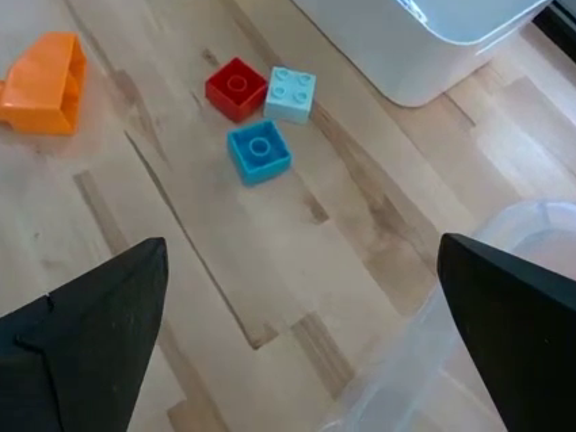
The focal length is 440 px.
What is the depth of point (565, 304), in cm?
6.9
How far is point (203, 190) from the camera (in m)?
0.29
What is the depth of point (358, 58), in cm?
33.9
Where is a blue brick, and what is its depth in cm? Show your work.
Pixel: (260, 153)
Endpoints: (249, 126), (270, 177)
Size in pixels = sqrt((270 - 249)^2 + (177 - 126)^2) = 55 px
Physical size: about 3.6 cm
Depth = focal length * physical size / size in pixels = 440 * 3.6 / 55 = 28.8 cm
